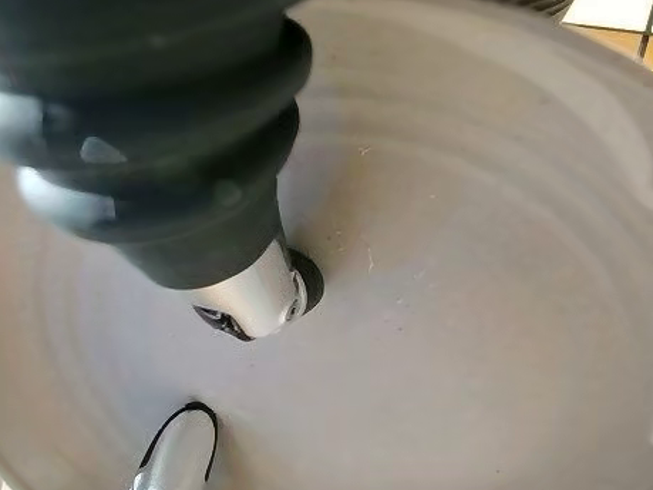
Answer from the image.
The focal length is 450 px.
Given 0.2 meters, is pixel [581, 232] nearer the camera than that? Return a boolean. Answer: true
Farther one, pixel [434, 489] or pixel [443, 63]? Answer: pixel [434, 489]
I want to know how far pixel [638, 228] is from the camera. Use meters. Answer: approx. 0.102 meters
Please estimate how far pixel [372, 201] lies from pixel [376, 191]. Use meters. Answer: approx. 0.003 meters
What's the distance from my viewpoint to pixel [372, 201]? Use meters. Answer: approx. 0.114 meters
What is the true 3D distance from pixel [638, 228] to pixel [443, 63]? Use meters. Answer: approx. 0.059 meters
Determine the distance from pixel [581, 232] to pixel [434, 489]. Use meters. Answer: approx. 0.097 meters
